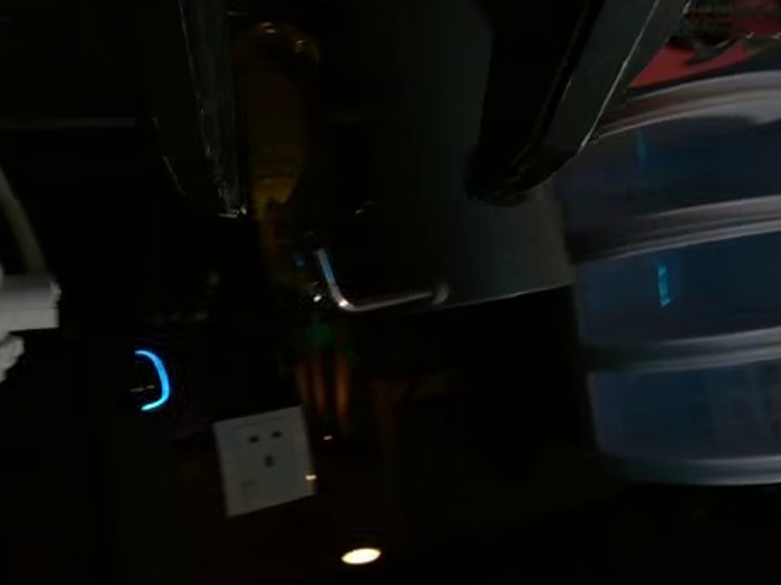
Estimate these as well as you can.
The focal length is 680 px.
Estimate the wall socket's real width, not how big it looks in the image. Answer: about 8 cm
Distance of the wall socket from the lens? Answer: about 59 cm
